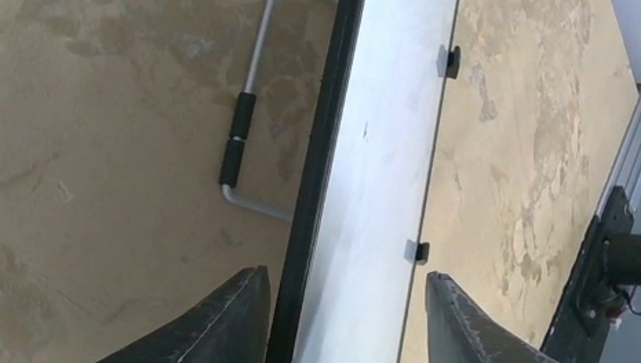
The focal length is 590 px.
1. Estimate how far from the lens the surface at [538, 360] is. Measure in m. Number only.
0.09
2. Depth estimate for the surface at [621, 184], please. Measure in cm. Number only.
76
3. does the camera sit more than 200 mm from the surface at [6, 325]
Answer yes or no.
Yes
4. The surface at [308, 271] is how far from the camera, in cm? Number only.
12
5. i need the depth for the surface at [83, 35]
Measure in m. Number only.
0.29
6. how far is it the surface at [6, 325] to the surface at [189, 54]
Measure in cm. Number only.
16
